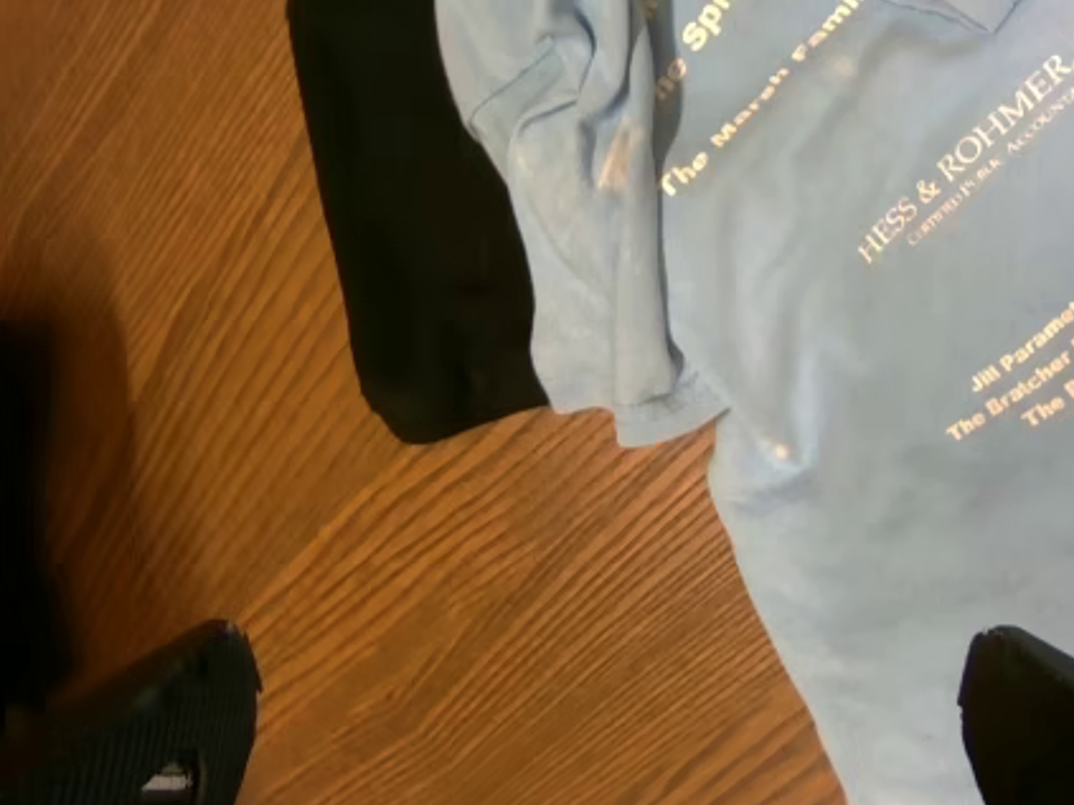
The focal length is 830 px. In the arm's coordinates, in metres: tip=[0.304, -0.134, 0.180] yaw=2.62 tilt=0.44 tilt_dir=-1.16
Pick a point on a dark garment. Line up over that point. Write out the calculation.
Dark garment: at (415, 194)
Where the gripper would land: (811, 390)
Gap right in the picture ~ -0.146 m
Gap up in the picture ~ 0.061 m
Picture right, in the arm's axes = (cos(yaw), sin(yaw)) = (cos(2.62), sin(2.62)) = (-0.867, 0.498)
Picture up, in the arm's axes = (-sin(yaw), cos(yaw)) = (-0.498, -0.867)
Move = gap right * picture right + gap up * picture up = -0.146 * (-0.867, 0.498) + 0.061 * (-0.498, -0.867) = (0.096, -0.126) m
Target = tip + move = (0.304, -0.134) + (0.096, -0.126) = (0.400, -0.260) m
Distance to move = sqrt(0.096**2 + (-0.126)**2) = 0.158 m
Lined up to begin with (within 0.02 m)? 0.158 >= 0.02, so no
